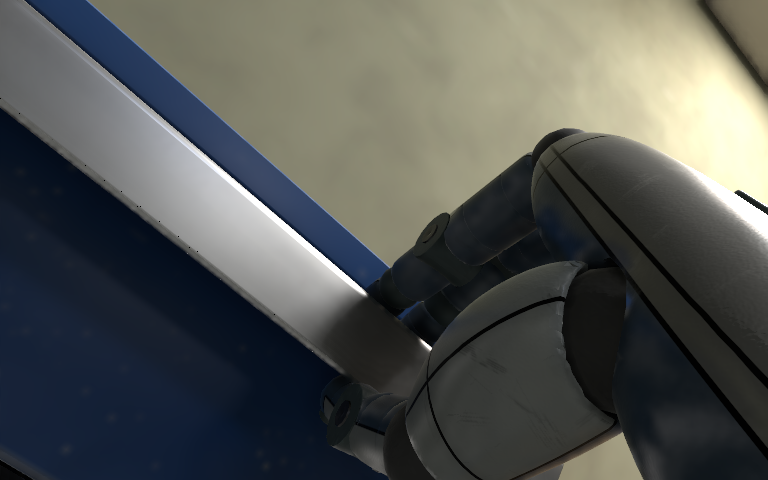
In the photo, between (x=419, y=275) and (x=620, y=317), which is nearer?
(x=620, y=317)

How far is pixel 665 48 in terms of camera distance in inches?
49.15

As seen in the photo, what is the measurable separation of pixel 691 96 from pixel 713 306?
1.416m

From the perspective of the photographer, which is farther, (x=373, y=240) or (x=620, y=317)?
(x=373, y=240)

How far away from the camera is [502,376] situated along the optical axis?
0.084 m

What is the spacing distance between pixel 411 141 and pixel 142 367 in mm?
725

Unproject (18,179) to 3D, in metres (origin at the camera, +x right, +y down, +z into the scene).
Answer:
(-0.102, -0.017, 0.153)

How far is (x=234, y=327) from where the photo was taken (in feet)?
0.572

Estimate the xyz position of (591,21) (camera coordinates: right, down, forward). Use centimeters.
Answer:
(42.8, -45.1, 113.1)

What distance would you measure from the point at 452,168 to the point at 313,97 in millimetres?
249

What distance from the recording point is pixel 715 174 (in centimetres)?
125.3

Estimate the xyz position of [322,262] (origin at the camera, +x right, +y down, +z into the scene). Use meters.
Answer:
(-0.018, 0.006, 0.156)

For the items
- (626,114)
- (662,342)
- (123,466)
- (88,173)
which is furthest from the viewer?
(626,114)

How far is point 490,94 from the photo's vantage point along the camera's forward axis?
952 millimetres

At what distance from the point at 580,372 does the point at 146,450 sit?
0.426 ft

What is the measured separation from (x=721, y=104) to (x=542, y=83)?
60.0cm

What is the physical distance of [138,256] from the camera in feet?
0.540

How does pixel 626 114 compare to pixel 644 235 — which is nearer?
pixel 644 235

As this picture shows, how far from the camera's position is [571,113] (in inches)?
41.22

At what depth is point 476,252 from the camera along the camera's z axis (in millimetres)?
146

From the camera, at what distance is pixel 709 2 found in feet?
4.480

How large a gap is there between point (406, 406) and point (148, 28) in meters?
0.713

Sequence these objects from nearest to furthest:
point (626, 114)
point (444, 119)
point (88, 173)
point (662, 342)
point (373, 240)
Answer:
point (662, 342) → point (88, 173) → point (373, 240) → point (444, 119) → point (626, 114)
